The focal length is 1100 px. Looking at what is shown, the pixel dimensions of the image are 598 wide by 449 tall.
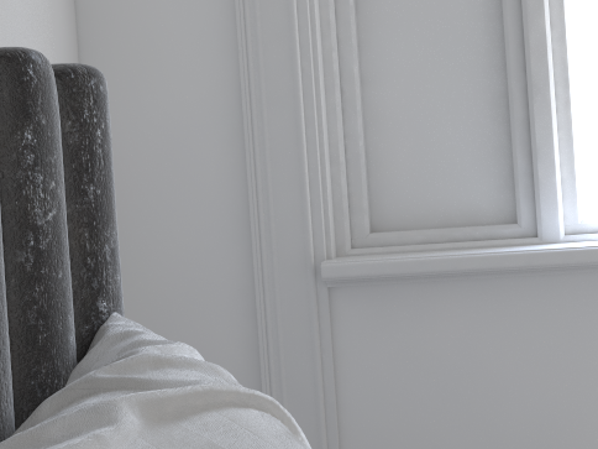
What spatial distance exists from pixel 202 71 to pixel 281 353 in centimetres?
71

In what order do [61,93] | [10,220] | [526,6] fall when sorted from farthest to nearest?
1. [526,6]
2. [61,93]
3. [10,220]

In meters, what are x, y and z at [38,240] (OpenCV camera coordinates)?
(-0.26, 0.02, 1.12)

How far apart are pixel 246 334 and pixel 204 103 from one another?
569 mm

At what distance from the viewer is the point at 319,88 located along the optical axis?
2620 mm

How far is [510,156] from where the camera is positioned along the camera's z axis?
8.86 ft

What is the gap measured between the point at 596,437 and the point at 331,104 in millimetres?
1010

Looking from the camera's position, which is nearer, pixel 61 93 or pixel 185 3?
pixel 61 93

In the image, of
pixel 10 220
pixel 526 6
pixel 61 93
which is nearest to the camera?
pixel 10 220

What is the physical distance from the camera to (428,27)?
2.72 metres

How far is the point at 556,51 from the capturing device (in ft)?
8.58

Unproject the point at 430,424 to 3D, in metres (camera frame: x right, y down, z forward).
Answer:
(0.31, 0.48, 2.61)

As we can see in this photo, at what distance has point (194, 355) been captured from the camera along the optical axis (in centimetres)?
123

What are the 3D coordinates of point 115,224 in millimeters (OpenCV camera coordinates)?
(-223, 0, 1350)

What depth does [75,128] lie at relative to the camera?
49.8 inches

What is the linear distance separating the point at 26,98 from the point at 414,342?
164 cm

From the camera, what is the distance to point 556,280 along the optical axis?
2.55m

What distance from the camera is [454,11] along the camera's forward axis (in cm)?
270

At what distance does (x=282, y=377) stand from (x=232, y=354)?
137 millimetres

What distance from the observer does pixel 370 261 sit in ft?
8.29

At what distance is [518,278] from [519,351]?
0.17 metres

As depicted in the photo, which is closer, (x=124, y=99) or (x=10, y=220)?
(x=10, y=220)

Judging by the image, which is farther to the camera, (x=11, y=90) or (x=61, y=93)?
(x=61, y=93)
